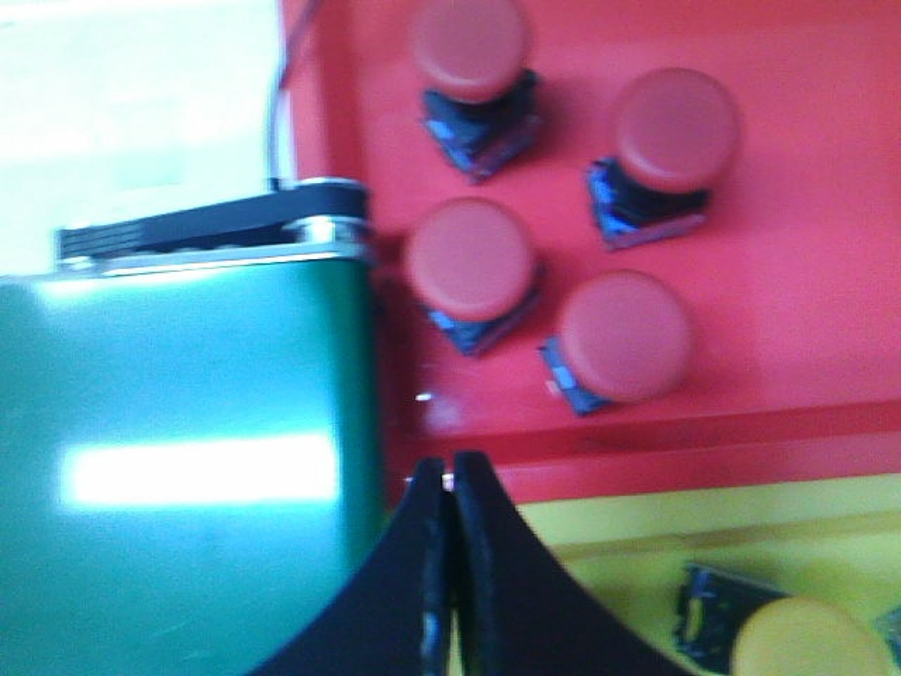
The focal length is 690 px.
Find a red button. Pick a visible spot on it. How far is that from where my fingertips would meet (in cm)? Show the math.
Where the fingertips would meet: pixel (464, 512), depth ≈ 11.7 cm
Red button: pixel (677, 130), depth ≈ 20.6 cm
Forward = object depth - fingertip depth = 20.6 - 11.7 = 8.9 cm
Right of the fingertips ≈ 6.5 cm
Down from the fingertips ≈ -8.8 cm
Distance = sqrt(forward^2 + right^2 + down^2) = sqrt(8.9^2 + 6.5^2 + (-8.8)^2) = 14.1 cm
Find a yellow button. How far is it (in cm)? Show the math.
Position in the image: (796, 637)
Edge pixels: (738, 636), (877, 636)
Size in pixels = 877 - 738 = 139 px
Actual size ≈ 3.5 cm
Distance = focal length * actual size / size in pixels = 690 * 3.5 / 139 = 17.4 cm
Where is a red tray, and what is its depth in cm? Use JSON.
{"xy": [790, 278], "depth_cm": 27.3}
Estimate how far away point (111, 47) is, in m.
0.312
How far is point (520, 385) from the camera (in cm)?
27.3
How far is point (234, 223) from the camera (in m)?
0.223
